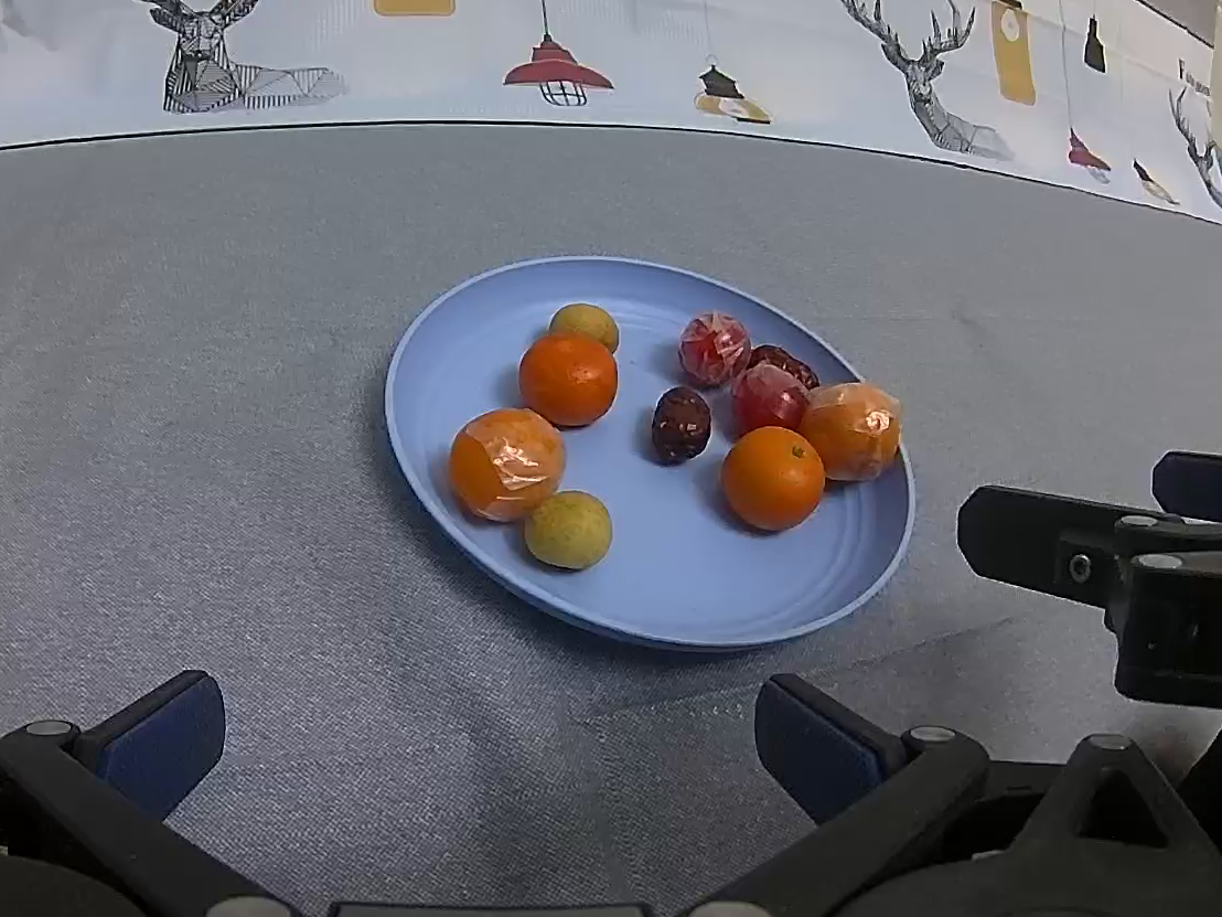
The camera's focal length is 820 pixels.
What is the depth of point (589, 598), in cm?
26.2
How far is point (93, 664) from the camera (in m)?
0.22
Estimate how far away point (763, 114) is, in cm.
57.4
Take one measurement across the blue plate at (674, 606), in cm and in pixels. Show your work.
Physical span ≈ 19.8 cm
Edges: (394, 347), (901, 560)
Span in the image = √((901 - 394)² + (560 - 347)²) = 550 px
